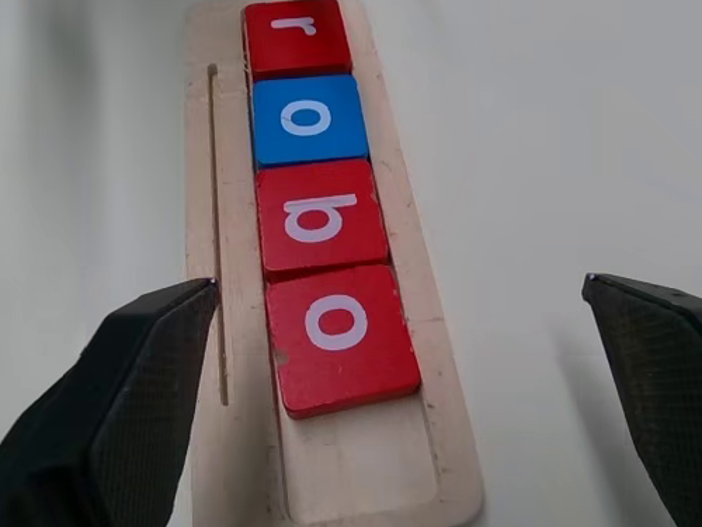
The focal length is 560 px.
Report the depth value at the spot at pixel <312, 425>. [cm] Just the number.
11.8

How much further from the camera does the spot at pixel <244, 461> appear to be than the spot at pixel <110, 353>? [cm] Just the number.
4.4

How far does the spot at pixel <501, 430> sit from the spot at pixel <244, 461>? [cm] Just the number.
5.5

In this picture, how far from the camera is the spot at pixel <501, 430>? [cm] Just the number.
12.3

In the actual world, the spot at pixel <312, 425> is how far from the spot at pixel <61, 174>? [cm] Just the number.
9.9

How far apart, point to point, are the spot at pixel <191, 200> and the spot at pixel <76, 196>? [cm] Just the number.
3.4

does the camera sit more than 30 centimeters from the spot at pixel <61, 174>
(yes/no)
No

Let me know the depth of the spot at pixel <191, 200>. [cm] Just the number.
14.2

